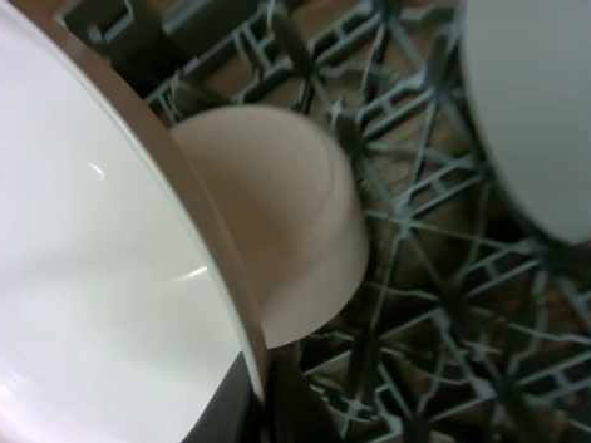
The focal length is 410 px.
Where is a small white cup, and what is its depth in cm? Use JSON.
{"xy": [280, 215], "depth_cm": 15.6}
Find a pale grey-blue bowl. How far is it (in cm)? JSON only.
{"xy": [569, 113], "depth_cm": 11.5}
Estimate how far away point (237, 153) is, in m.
0.167
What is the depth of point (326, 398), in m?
0.244
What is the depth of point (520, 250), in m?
0.208
